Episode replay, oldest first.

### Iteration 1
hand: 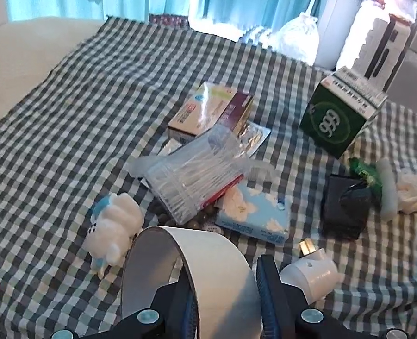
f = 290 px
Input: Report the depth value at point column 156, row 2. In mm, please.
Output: The depth of point column 156, row 2 is 1541 millimeters.
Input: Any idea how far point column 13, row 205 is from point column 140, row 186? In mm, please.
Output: Straight-line distance, point column 13, row 205 to point column 140, row 186: 158 millimeters.

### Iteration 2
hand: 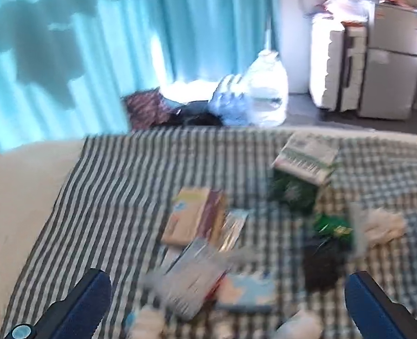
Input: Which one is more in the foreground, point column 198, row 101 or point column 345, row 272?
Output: Between point column 198, row 101 and point column 345, row 272, the one closer to the camera is point column 345, row 272.
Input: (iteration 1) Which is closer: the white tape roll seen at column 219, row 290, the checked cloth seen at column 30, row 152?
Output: Looking at the white tape roll seen at column 219, row 290 and the checked cloth seen at column 30, row 152, what sits nearer the lens is the white tape roll.

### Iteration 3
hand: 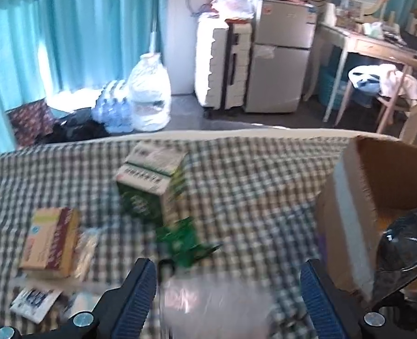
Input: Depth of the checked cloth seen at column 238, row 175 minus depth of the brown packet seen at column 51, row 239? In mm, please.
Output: The depth of the checked cloth seen at column 238, row 175 exceeds that of the brown packet seen at column 51, row 239 by 153 millimeters.
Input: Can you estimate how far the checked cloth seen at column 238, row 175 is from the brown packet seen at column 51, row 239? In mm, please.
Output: The actual distance between the brown packet seen at column 51, row 239 and the checked cloth seen at column 238, row 175 is close to 331 millimeters.
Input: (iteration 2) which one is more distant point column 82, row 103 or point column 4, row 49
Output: Of point column 82, row 103 and point column 4, row 49, the more distant from the viewpoint is point column 82, row 103.
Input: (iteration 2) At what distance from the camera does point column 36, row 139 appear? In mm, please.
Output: Point column 36, row 139 sits 938 millimeters from the camera.
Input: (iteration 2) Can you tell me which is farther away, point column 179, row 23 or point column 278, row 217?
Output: Of the two, point column 179, row 23 and point column 278, row 217, the farther is point column 179, row 23.
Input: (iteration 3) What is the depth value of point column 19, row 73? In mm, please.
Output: The distance from the camera to point column 19, row 73 comes out to 1470 millimeters.
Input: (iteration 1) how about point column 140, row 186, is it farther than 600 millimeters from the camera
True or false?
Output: False.
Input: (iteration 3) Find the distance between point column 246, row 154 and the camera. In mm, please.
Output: The camera sees point column 246, row 154 at a depth of 527 millimeters.
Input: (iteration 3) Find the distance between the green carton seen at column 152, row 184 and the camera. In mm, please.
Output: The green carton seen at column 152, row 184 is at a depth of 373 millimeters.
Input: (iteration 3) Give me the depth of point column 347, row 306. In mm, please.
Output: The camera depth at point column 347, row 306 is 79 millimeters.
